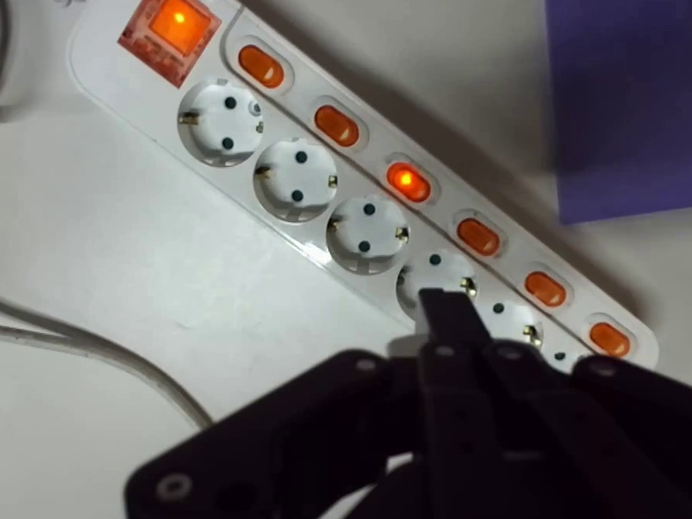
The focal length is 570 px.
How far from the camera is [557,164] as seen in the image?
29.7 cm

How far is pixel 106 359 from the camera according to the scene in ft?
1.06

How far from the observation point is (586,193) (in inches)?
11.81

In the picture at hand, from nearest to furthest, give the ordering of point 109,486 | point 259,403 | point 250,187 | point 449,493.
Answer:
point 449,493
point 259,403
point 250,187
point 109,486

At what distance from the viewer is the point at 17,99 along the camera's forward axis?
29.5 cm

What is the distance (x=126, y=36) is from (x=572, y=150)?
0.726ft

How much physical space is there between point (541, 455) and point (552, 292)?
0.621ft

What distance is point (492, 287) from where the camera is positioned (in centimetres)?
27.2

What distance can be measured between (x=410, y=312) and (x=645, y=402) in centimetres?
17.5

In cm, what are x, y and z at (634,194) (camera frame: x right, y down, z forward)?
(15.1, -3.4, 29.9)

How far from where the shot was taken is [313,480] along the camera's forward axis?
0.361ft

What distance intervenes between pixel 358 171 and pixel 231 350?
0.14 metres

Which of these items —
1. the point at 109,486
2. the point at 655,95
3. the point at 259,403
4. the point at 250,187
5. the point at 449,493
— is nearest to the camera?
the point at 449,493

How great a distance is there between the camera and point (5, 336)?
309 millimetres

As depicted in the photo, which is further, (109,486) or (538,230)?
(109,486)

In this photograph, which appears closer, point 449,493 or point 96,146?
point 449,493

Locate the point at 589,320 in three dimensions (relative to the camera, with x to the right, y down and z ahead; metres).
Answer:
(0.118, 0.029, 0.276)

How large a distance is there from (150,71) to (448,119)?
0.14m

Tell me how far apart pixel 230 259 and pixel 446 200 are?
0.12 metres

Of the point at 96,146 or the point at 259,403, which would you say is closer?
the point at 259,403

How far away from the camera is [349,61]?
0.29m

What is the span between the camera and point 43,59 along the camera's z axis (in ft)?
0.95

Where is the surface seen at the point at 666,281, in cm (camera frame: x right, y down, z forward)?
(17.5, 1.2, 31.1)
